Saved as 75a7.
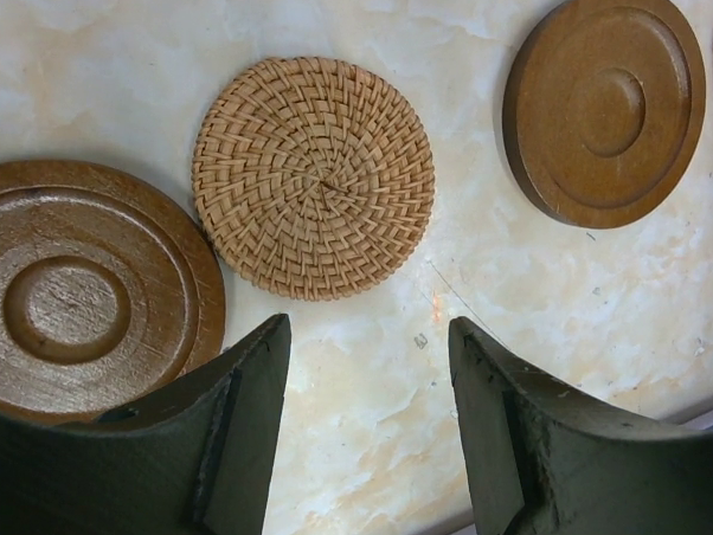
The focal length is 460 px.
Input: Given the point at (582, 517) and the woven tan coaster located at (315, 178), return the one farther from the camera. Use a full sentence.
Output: Ranking the point at (582, 517) and the woven tan coaster located at (315, 178) by depth, the farther comes out as the woven tan coaster located at (315, 178).
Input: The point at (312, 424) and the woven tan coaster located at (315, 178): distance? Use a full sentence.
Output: distance from the point at (312, 424) to the woven tan coaster located at (315, 178) is roughly 11.2 cm
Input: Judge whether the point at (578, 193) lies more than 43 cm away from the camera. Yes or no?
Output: no
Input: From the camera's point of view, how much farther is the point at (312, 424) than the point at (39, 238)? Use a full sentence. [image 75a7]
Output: The extra depth of the point at (312, 424) over the point at (39, 238) is 5.4 cm.
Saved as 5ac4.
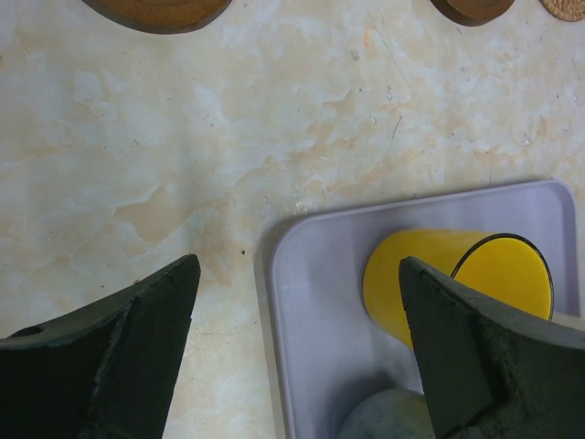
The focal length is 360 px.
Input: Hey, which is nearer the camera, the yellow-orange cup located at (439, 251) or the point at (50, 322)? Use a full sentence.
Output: In the depth comparison of the yellow-orange cup located at (439, 251) and the point at (50, 322), the closer one is the point at (50, 322).
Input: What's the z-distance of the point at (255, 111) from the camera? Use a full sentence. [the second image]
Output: Measured from the camera, the point at (255, 111) is 23.1 cm away.
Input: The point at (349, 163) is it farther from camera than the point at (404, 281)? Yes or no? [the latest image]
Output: yes
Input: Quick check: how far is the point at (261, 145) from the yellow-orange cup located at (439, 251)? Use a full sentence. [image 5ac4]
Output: The straight-line distance between the point at (261, 145) and the yellow-orange cup located at (439, 251) is 12.7 cm.
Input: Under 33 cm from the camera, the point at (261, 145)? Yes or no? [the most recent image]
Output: yes
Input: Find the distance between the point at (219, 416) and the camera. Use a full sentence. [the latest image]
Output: In camera coordinates, the point at (219, 416) has a depth of 23.0 cm.
